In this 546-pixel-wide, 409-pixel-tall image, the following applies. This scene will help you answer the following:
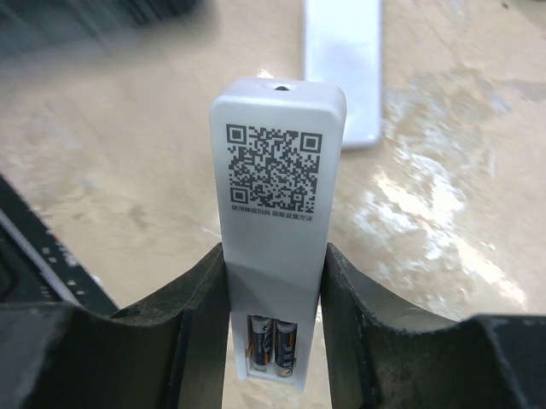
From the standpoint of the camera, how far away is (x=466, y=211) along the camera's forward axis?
22.5cm

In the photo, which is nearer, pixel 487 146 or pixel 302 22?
pixel 487 146

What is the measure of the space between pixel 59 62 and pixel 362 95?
0.898ft

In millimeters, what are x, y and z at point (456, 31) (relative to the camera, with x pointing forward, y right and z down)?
(229, 122, -123)

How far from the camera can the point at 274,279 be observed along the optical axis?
0.383 ft

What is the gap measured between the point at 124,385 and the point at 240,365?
0.397 ft

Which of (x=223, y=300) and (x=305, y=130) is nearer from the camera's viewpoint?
(x=305, y=130)

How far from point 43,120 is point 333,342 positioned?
0.333 metres

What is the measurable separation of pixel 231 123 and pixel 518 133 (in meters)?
0.218

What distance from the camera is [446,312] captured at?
227 mm

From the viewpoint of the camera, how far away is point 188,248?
270 millimetres

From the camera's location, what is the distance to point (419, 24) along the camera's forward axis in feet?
0.769

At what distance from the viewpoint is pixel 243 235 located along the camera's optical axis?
0.352 ft

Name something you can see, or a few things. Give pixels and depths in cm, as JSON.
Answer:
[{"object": "remote control", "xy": [275, 171], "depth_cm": 9.1}]

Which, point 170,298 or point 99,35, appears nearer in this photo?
point 170,298

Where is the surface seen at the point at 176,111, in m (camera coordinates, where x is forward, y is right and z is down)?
(0.275, -0.085, -0.081)

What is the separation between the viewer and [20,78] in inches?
12.26

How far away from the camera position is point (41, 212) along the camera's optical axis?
0.303 meters
